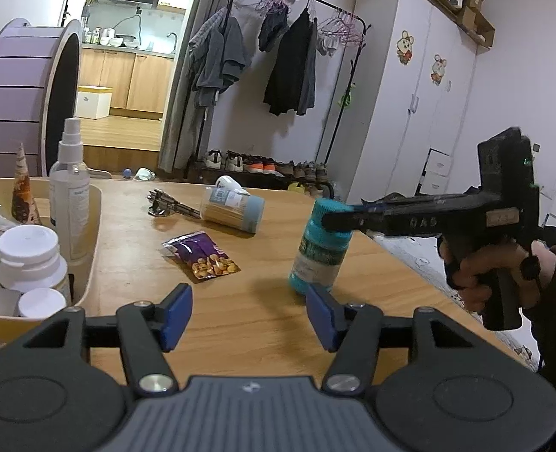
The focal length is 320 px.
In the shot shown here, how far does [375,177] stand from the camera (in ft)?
7.675

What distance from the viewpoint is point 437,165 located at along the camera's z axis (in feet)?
8.531

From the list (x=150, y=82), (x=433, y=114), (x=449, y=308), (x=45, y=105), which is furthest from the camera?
(x=150, y=82)

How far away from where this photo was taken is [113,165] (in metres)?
1.953

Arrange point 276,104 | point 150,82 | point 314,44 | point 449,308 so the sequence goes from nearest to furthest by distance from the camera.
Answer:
point 449,308 < point 314,44 < point 276,104 < point 150,82

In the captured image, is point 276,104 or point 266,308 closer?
point 266,308

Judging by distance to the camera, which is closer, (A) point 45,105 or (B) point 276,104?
(A) point 45,105

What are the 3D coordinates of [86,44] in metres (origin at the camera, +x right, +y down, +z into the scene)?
(-2.016, -1.947, 2.568)

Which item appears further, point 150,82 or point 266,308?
point 150,82

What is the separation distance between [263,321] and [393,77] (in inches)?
88.04

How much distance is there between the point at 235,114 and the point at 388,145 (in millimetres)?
1145

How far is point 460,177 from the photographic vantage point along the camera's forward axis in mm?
2625

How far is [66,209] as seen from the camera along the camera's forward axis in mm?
227

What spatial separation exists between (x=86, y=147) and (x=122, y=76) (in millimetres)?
1609

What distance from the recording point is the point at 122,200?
421 millimetres

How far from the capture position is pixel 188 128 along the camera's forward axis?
1.931 meters

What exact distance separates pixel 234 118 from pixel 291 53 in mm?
647

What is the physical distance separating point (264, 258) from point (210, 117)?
187.5cm

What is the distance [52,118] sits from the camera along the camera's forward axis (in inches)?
51.91

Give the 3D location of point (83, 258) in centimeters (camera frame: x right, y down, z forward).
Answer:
(-17.7, 3.2, 25.3)

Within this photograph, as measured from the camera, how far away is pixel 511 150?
19.6 cm

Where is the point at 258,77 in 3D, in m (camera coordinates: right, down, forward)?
(-0.127, -1.043, 2.080)

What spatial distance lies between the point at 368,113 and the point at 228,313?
2.141 m
